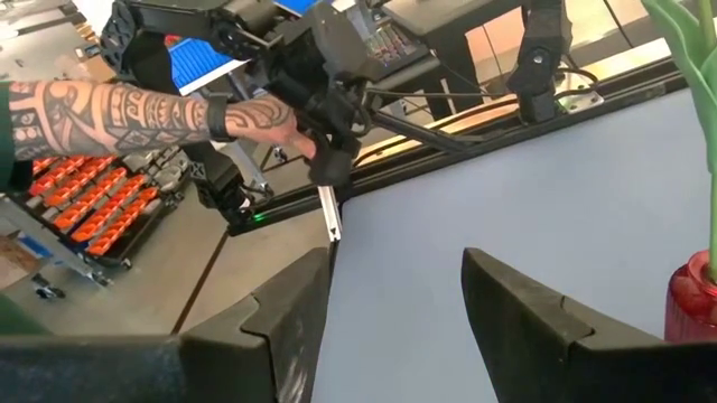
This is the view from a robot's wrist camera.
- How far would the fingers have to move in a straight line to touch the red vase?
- ~0.216 metres.
